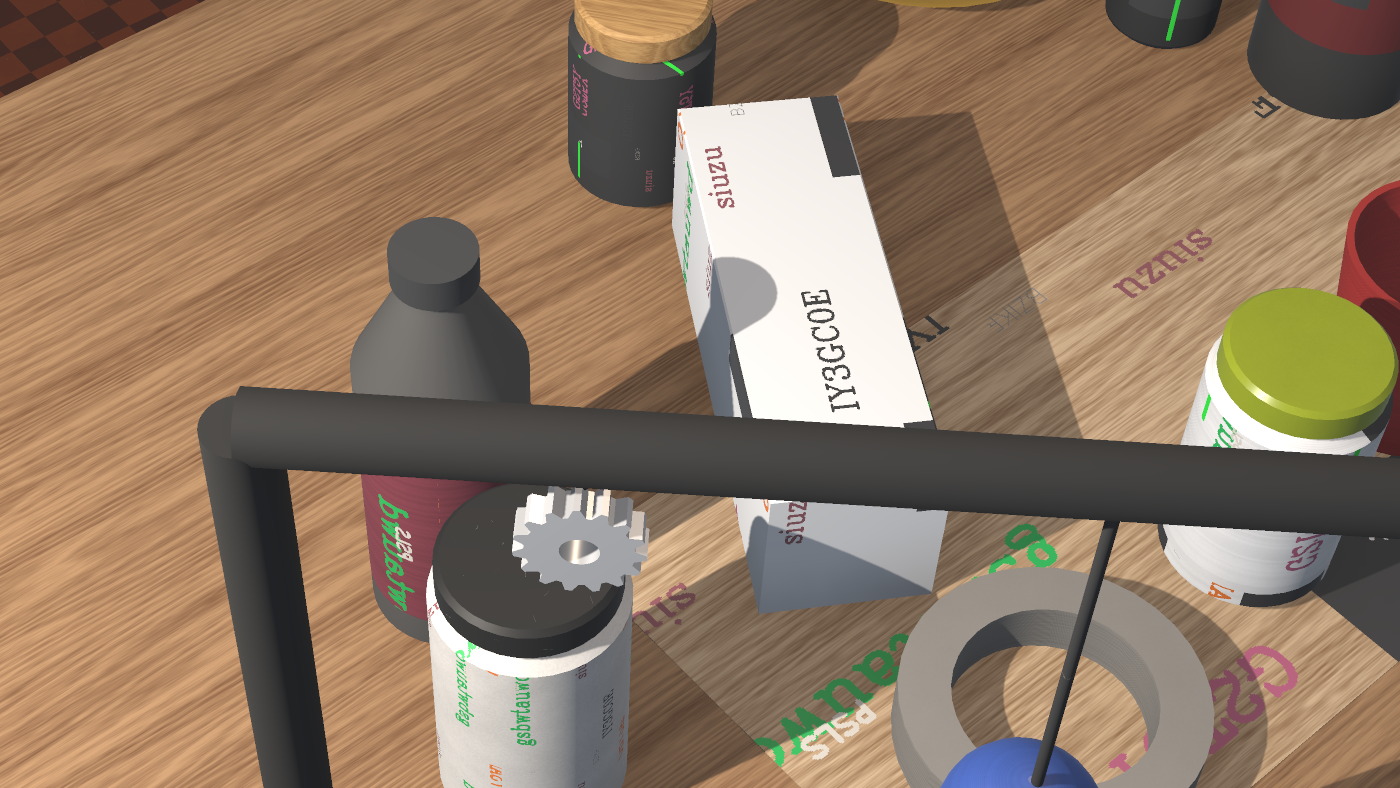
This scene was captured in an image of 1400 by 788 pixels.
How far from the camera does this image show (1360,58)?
108.3 centimetres

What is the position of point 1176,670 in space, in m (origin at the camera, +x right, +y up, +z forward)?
(0.174, -0.101, 0.885)

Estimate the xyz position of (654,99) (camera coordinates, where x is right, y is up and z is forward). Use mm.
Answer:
(-19, 122, 1001)

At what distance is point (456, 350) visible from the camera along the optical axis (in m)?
0.799

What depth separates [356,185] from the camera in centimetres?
105.9

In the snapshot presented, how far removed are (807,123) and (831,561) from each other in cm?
19.6

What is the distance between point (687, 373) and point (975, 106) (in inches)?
8.32

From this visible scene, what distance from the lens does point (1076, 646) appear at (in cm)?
53.4

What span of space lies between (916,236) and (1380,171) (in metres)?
0.219

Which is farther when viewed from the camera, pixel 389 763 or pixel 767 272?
pixel 767 272

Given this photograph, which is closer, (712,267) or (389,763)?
(389,763)

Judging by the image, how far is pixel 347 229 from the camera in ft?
3.419

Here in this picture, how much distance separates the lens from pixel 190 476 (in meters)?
0.953

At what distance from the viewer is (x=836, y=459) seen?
48.3 centimetres

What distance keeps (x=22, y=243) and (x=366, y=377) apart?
28.4 centimetres

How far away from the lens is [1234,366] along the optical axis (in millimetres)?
856

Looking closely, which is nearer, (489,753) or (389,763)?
(489,753)
